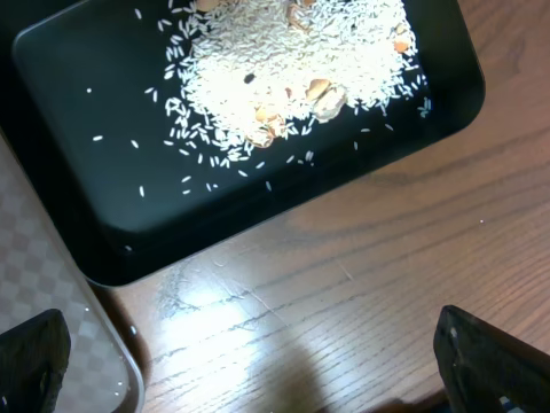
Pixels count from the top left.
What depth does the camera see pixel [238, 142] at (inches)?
Depth: 10.1 in.
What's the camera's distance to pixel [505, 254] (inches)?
Looks like 11.8 in.
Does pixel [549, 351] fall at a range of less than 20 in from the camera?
Yes
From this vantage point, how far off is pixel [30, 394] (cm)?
Its depth is about 7.8 cm.
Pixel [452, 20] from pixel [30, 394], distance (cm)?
Around 27.4 cm, point to point.
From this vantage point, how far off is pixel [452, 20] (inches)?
It's roughly 9.2 in from the lens.
